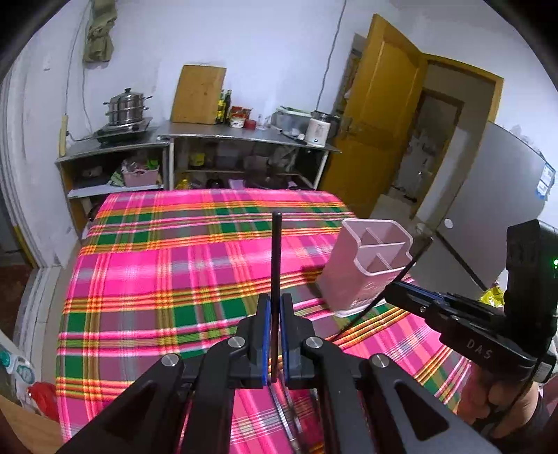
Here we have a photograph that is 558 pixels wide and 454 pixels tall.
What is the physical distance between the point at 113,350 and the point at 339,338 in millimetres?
349

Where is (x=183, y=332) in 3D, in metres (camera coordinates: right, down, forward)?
(-0.134, 0.127, 0.270)

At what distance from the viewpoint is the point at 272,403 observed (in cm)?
22.2

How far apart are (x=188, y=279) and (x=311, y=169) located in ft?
4.831

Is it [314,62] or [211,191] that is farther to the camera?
[314,62]

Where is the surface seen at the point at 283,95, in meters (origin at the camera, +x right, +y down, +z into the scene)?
(0.050, -1.164, 1.382)

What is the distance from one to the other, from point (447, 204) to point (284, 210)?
9.257ft

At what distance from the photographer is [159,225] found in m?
0.425

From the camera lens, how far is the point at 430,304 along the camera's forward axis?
12.7cm

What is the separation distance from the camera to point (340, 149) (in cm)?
148.1

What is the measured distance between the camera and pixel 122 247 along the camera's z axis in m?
0.349

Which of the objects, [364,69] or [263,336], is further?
[364,69]

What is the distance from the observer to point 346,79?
1399 mm

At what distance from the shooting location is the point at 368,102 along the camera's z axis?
4.119 feet

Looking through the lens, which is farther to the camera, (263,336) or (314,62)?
(314,62)

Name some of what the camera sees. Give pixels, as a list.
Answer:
- black chopstick [276,265]
- pink holder [366,269]

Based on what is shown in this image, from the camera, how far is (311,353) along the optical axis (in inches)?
2.90

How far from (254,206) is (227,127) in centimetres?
100.3
